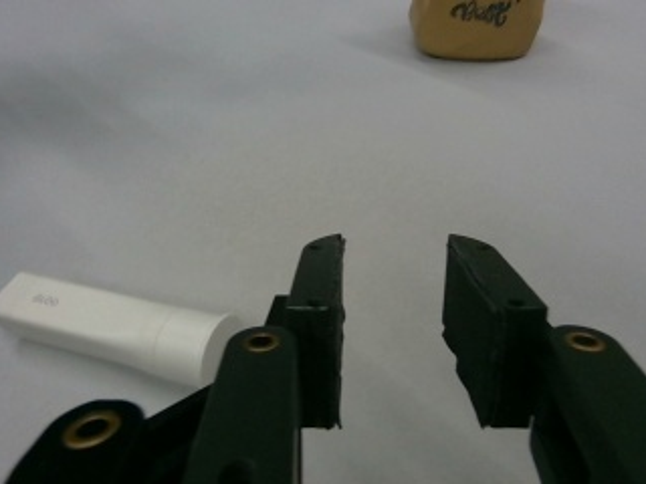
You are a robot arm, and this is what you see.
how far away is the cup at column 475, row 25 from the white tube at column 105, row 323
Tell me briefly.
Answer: 24.5 centimeters
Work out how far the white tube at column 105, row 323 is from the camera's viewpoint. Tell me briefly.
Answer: Somewhere near 14.9 centimeters.
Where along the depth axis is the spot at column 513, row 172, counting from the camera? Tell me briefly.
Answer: Roughly 20.6 centimeters from the viewpoint.
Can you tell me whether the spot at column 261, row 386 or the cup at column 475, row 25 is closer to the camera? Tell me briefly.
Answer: The nearer one is the spot at column 261, row 386.
